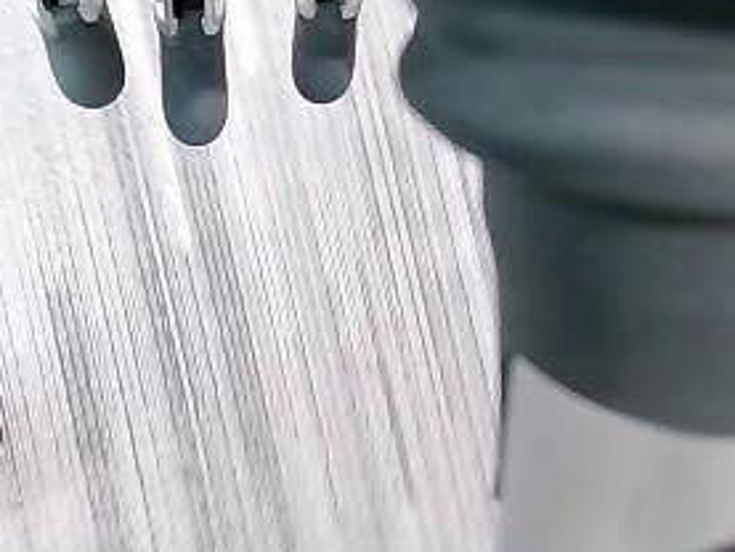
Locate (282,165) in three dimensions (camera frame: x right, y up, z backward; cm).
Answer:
(-7.1, 9.3, -66.7)

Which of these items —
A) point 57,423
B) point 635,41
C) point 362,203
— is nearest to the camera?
point 635,41

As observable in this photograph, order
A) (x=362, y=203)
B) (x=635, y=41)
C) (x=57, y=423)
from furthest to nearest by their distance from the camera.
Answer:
(x=362, y=203) → (x=57, y=423) → (x=635, y=41)

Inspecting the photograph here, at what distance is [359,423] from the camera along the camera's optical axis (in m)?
0.69

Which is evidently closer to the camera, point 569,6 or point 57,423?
point 569,6

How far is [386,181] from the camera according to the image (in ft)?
2.40

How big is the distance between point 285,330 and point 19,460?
9.12 inches

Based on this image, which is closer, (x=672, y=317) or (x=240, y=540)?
(x=672, y=317)

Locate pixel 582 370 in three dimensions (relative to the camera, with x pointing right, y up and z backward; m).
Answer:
(0.016, -0.007, -0.067)

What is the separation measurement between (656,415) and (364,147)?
26.26 inches

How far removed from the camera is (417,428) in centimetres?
73.1

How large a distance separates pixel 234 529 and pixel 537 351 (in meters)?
0.59

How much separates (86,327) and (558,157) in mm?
551

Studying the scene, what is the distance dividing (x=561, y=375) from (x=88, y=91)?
0.391 ft

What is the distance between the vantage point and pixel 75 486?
1.807ft

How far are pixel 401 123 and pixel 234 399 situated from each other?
0.30 metres

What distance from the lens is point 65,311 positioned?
55.4 centimetres

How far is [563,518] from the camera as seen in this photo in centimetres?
7.5

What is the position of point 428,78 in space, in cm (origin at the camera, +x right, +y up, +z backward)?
(0.4, 1.5, -6.3)

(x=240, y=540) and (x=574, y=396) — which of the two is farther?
(x=240, y=540)

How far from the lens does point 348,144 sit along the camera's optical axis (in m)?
0.71

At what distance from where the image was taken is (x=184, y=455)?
0.60 m

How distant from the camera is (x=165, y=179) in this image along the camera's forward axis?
60.6cm
